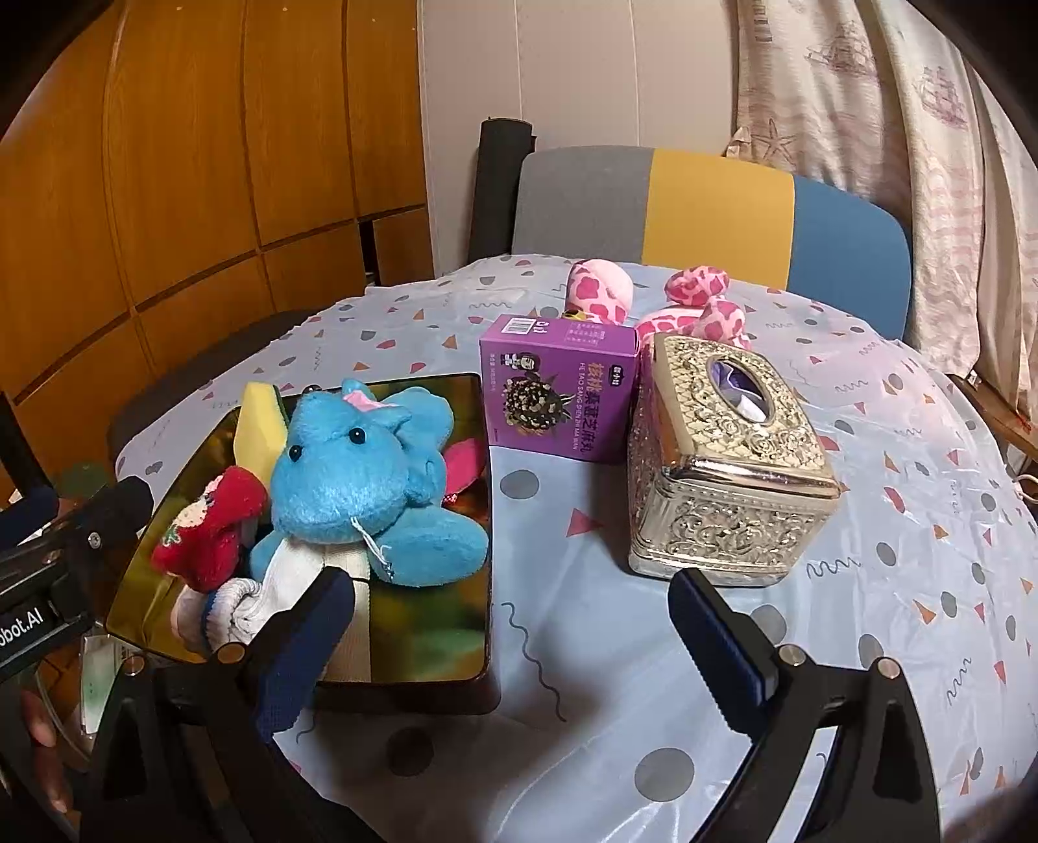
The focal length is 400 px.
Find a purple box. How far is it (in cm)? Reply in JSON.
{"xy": [556, 379], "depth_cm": 29.0}
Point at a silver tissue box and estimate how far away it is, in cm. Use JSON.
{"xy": [733, 484], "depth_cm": 17.7}
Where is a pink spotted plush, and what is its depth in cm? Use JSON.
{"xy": [600, 288], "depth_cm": 35.5}
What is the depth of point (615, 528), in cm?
27.3
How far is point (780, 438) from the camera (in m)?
0.187
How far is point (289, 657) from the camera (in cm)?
6.6
